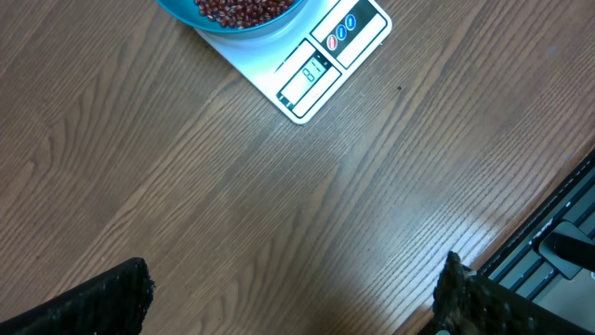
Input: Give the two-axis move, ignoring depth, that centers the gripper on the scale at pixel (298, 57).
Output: Right: 0.0 cm, then up: 3.6 cm
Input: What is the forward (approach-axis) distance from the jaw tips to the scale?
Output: Approx. 27.5 cm
